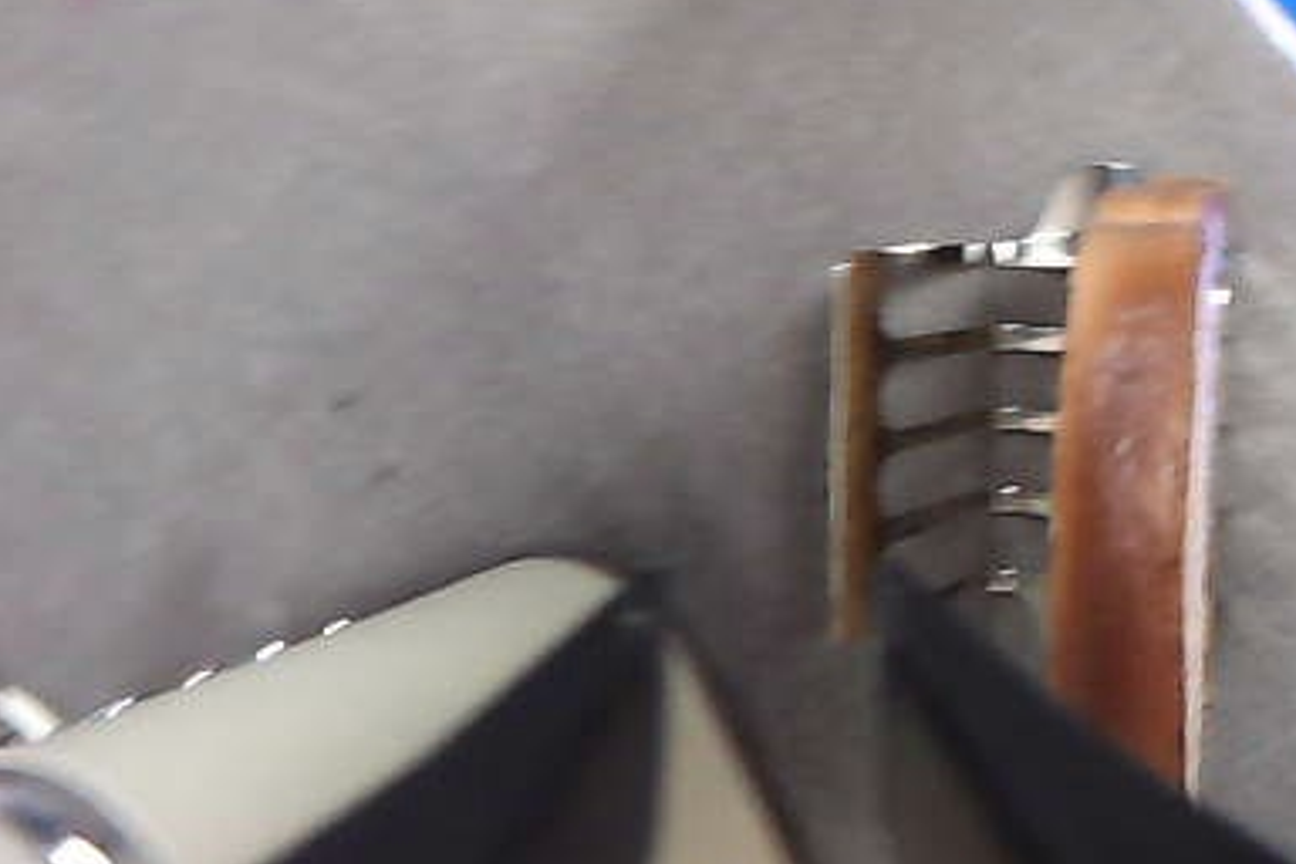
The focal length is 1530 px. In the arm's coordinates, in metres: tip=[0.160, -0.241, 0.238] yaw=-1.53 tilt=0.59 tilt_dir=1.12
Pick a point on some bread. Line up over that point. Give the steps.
Bread: at (1142, 474)
Spot straight below the gripper: (1117, 482)
Gap right in the image ≈ 0.003 m
Gap up in the image ≈ 0.001 m
Image right, in the arm's axes = (cos(yaw), sin(yaw)) = (cos(-1.53), sin(-1.53)) = (0.041, -0.999)
Image up, in the arm's axes = (-sin(yaw), cos(yaw)) = (0.999, 0.041)
Move = gap right × image right + gap up × image up = 0.003 × (0.041, -0.999) + 0.001 × (0.999, 0.041) = (0.001, -0.003) m
Target = tip + move = (0.160, -0.241) + (0.001, -0.003) = (0.161, -0.244) m
Length of the move = √(0.001² + (-0.003)²) = 0.003 m
Lined up before the move (within 0.02 m)? 0.003 < 0.02, so yes
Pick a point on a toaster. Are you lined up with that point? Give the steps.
Toaster: at (305, 740)
Spot straight below the gripper: (1117, 482)
Gap right in the image ≈ -0.149 m
Gap up in the image ≈ -0.061 m
Image right, in the arm's axes = (cos(yaw), sin(yaw)) = (cos(-1.53), sin(-1.53)) = (0.041, -0.999)
Image up, in the arm's axes = (-sin(yaw), cos(yaw)) = (0.999, 0.041)
Move = gap right × image right + gap up × image up = -0.149 × (0.041, -0.999) + (-0.061) × (0.999, 0.041) = (-0.067, 0.146) m
Target = tip + move = (0.160, -0.241) + (-0.067, 0.146) = (0.093, -0.095) m
Length of the move = √((-0.067)² + 0.146²) = 0.161 m
Lined up (within 0.02 m)? 0.161 ≥ 0.02, so no
